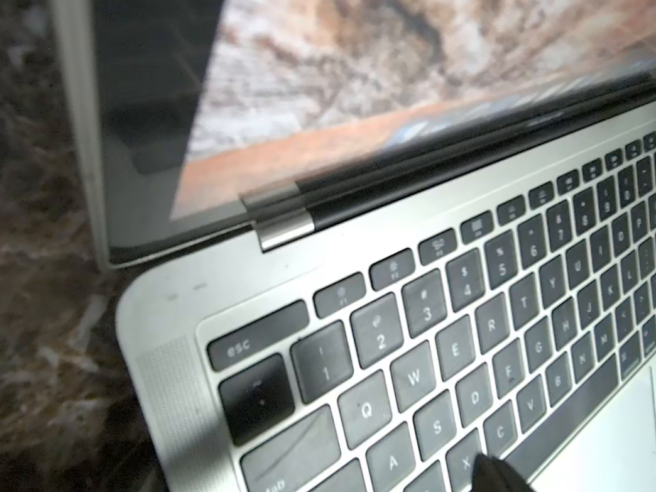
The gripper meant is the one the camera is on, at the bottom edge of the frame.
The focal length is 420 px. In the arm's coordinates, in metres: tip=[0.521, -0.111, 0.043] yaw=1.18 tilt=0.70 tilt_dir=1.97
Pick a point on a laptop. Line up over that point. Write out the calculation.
Laptop: at (264, 41)
Spot straight below the gripper: (291, 451)
Error right in the picture: about -0.029 m
Error up in the picture: about 0.073 m
Picture right, in the arm's axes = (cos(yaw), sin(yaw)) = (cos(1.18), sin(1.18)) = (0.381, 0.925)
Picture up, in the arm's axes = (-sin(yaw), cos(yaw)) = (-0.925, 0.381)
Move = error right * picture right + error up * picture up = -0.029 * (0.381, 0.925) + 0.073 * (-0.925, 0.381) = (-0.079, 0.001) m
Goal = tip + move = (0.521, -0.111) + (-0.079, 0.001) = (0.442, -0.110) m
Length of the move = sqrt((-0.079)^2 + 0.001^2) = 0.079 m
Lined up to begin with (within 0.02 m)? 0.079 >= 0.02, so no
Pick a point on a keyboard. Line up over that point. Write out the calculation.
Keyboard: at (462, 350)
Spot straight below the gripper: (291, 451)
Error right in the picture: about 0.064 m
Error up in the picture: about 0.016 m
Picture right, in the arm's axes = (cos(yaw), sin(yaw)) = (cos(1.18), sin(1.18)) = (0.381, 0.925)
Picture up, in the arm's axes = (-sin(yaw), cos(yaw)) = (-0.925, 0.381)
Move = error right * picture right + error up * picture up = 0.064 * (0.381, 0.925) + 0.016 * (-0.925, 0.381) = (0.010, 0.065) m
Goal = tip + move = (0.521, -0.111) + (0.010, 0.065) = (0.531, -0.046) m
Length of the move = sqrt(0.010^2 + 0.065^2) = 0.066 m
Lined up to begin with (within 0.02 m)? 0.066 >= 0.02, so no
